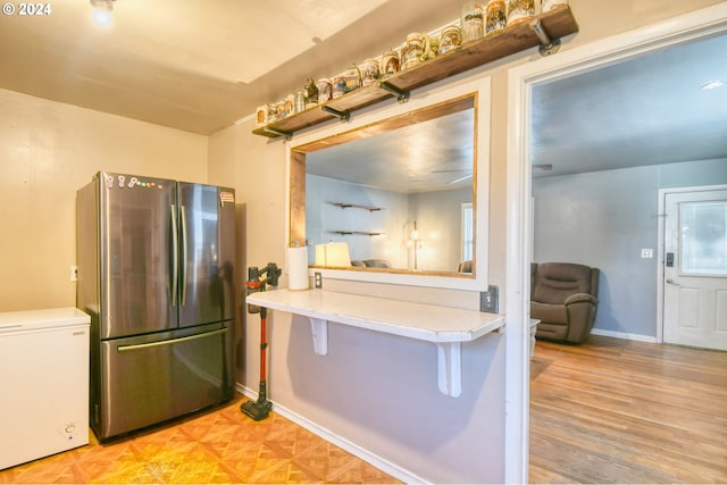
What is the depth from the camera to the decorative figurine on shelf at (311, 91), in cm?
215.8
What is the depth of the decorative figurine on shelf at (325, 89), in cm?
203.3
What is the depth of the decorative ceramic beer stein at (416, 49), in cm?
161.1
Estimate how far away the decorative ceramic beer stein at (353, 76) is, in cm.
191.1
